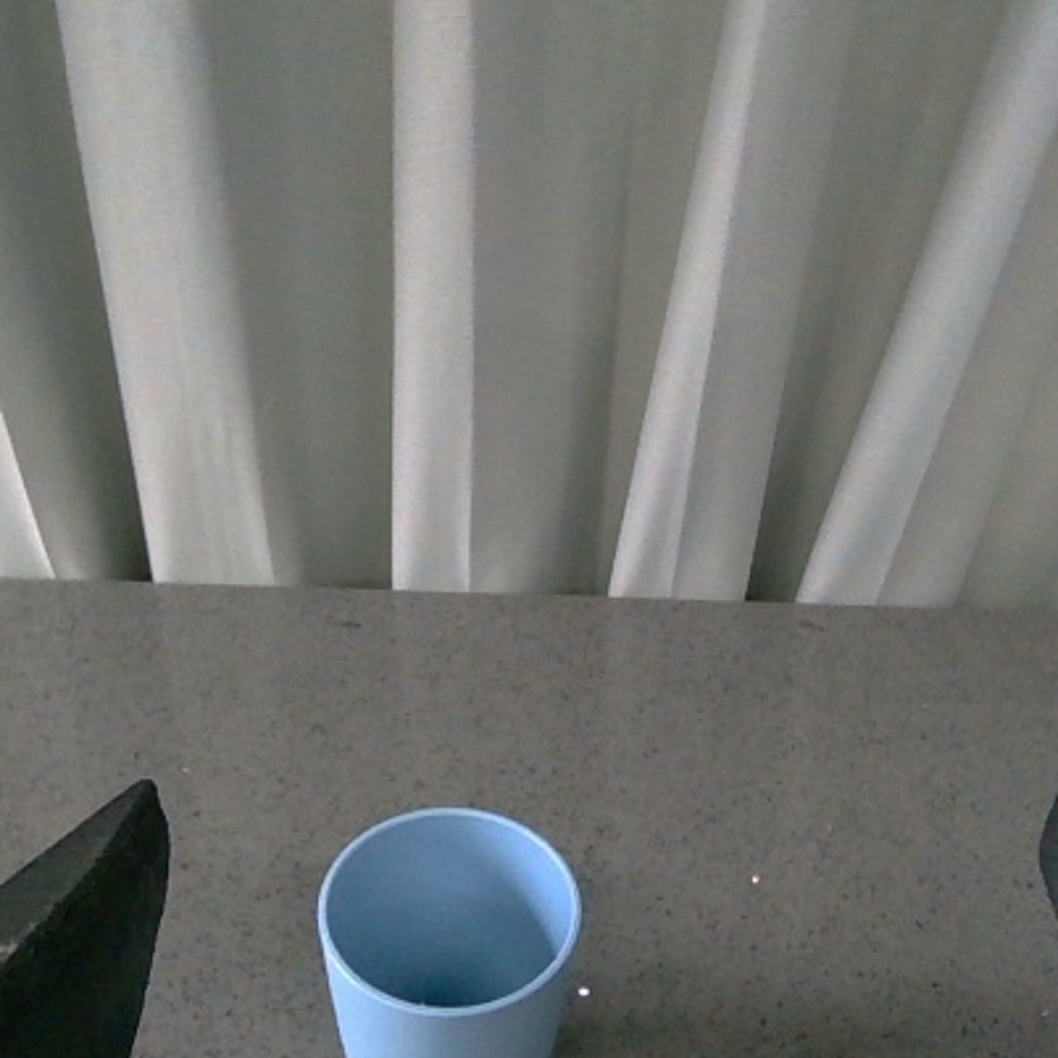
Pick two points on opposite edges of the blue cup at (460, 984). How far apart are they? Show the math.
Actual span ~ 7.2 cm
Opposite edges: (334, 1009), (569, 964)
Apparent span = sqrt((569 - 334)**2 + (1009 - 964)**2) = 239 px
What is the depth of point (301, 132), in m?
0.54
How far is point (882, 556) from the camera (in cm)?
64.3
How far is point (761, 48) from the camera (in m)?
0.47
